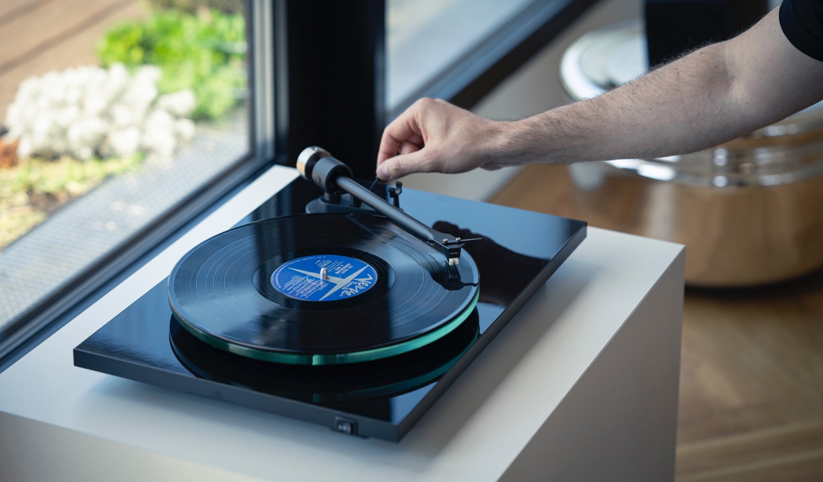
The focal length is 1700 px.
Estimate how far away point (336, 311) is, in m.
1.652
